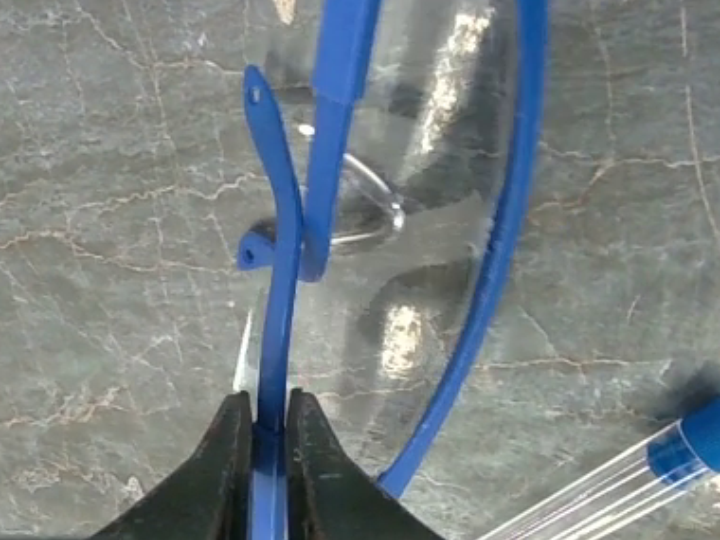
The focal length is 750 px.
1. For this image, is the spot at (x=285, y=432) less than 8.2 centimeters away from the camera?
No.
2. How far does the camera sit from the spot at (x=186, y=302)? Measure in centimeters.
About 18.7 centimeters.
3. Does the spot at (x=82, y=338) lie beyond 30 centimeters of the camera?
No.
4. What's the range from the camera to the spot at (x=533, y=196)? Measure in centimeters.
About 15.4 centimeters.
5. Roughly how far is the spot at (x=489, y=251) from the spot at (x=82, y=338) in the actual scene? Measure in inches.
About 4.5 inches.
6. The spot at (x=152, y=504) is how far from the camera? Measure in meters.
About 0.087 meters.
